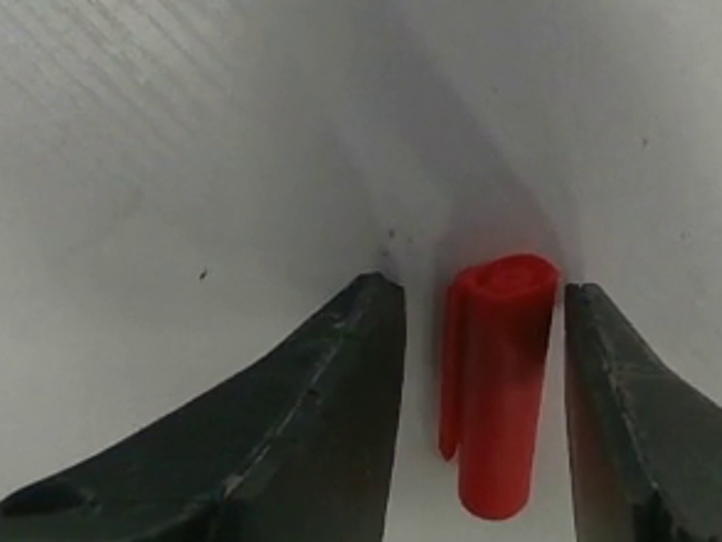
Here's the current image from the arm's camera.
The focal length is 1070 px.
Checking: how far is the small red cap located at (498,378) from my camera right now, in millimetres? 152 mm
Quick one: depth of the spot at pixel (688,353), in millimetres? 157 mm
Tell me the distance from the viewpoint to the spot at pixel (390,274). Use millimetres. 151 mm
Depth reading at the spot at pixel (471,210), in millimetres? 146 mm
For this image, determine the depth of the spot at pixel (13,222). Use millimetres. 149 mm
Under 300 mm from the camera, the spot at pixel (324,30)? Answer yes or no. yes
